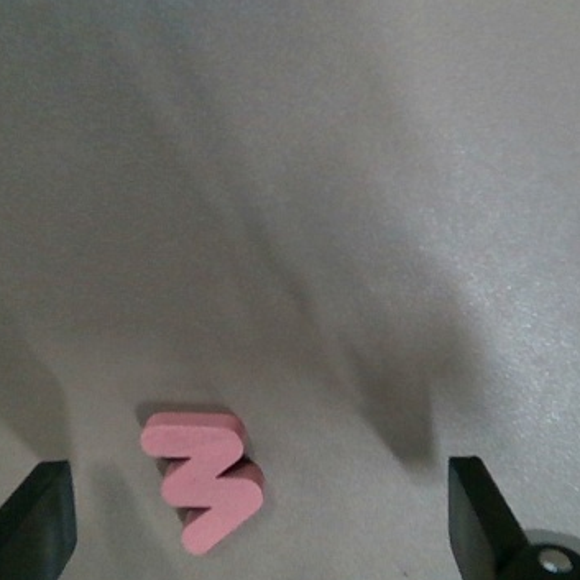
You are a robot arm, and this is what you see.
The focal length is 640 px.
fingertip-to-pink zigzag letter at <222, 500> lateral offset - left: 0.4 inches
